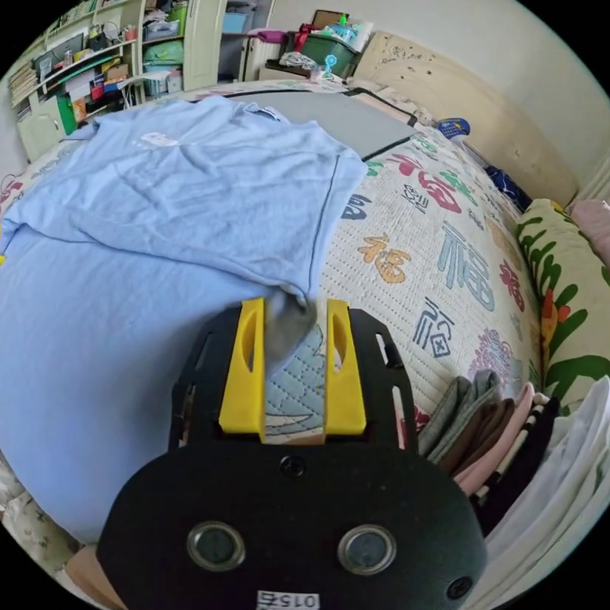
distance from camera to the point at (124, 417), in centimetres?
Roughly 13.5 cm.

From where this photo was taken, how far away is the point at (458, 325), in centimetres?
Roughly 28.7 cm.

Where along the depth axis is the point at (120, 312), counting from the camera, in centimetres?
Roughly 16.4 cm.

